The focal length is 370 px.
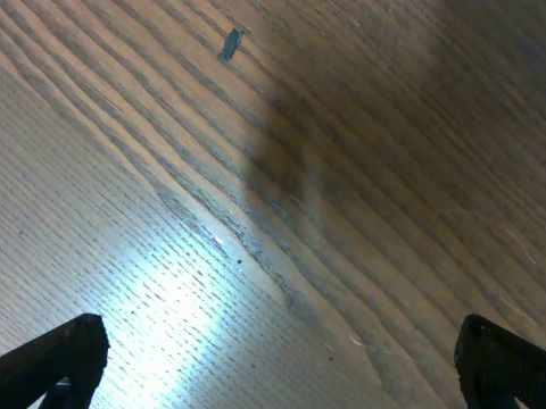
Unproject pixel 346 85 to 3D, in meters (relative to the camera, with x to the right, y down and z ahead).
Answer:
(0.033, -0.053, 0.164)

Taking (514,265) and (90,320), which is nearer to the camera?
(90,320)

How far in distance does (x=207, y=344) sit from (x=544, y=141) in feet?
0.60

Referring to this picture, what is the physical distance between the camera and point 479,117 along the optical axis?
0.16m

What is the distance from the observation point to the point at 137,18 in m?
0.16

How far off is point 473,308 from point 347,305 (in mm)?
60

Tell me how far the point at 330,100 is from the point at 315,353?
12.2 centimetres

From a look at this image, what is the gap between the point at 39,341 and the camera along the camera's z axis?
78mm

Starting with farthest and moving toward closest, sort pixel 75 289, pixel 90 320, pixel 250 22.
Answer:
pixel 75 289
pixel 250 22
pixel 90 320

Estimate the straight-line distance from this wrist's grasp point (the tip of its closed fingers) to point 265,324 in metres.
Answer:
0.09

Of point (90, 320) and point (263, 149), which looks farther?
point (263, 149)

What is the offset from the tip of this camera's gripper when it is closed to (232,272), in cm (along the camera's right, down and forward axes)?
(-1.9, -0.1, 8.3)

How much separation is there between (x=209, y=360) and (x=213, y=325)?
1.9cm

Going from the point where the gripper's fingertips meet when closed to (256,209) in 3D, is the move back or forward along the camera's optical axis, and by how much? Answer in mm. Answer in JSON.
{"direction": "forward", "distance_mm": 78}

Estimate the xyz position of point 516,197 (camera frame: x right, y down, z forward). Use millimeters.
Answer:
(111, -3, 167)

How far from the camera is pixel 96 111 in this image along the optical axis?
171 mm

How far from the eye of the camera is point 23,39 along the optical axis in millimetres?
168

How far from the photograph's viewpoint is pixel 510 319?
175 mm

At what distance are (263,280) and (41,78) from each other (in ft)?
0.46

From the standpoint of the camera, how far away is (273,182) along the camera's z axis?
0.562 feet

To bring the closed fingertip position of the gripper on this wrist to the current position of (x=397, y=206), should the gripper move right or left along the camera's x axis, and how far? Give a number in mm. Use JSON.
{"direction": "right", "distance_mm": 58}

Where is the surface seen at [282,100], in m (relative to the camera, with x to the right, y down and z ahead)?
(0.004, -0.047, 0.166)

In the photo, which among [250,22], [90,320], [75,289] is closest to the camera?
[90,320]

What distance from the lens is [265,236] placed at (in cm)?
17.5

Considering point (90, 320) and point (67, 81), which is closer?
point (90, 320)

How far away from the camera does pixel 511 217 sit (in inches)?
6.62

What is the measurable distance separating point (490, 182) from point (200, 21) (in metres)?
0.15
